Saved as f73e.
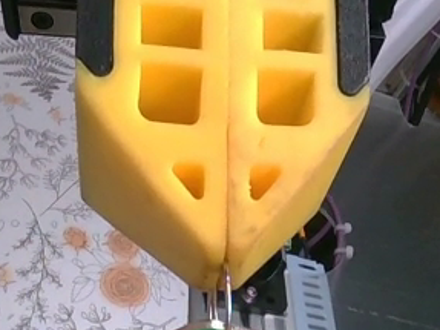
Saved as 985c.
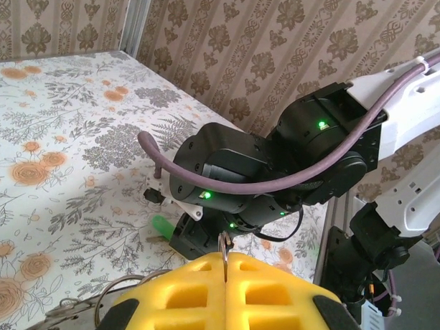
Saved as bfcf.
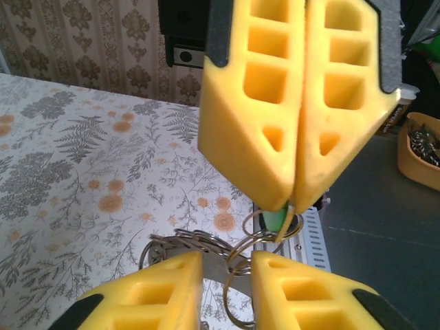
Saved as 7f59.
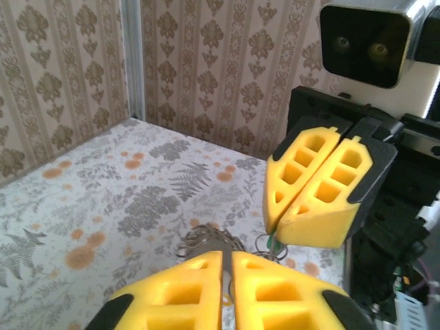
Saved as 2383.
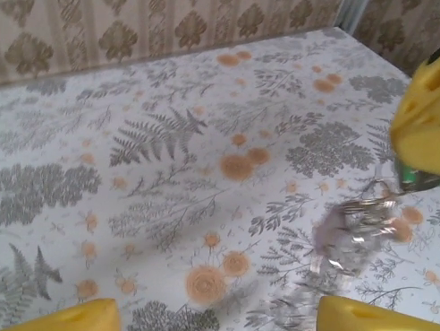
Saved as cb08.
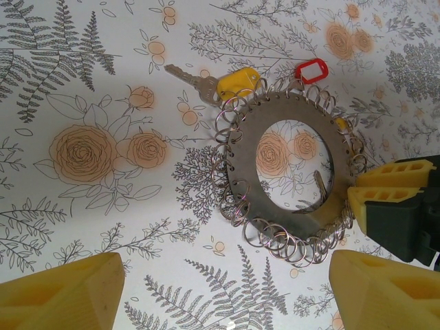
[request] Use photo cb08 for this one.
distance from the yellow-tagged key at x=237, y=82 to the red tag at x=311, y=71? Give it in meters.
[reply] Straight line: 0.093 metres.
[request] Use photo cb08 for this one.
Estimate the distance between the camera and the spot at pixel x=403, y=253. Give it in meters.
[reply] 0.206 metres.
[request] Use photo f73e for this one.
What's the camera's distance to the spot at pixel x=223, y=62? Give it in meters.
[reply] It's roughly 0.100 metres from the lens.
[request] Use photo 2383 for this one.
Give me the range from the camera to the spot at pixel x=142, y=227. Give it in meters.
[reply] I'd say 0.385 metres.
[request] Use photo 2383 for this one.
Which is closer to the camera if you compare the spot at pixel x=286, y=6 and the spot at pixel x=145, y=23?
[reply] That would be the spot at pixel x=145, y=23.
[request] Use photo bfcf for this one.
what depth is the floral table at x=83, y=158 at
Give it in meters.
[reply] About 0.530 metres.
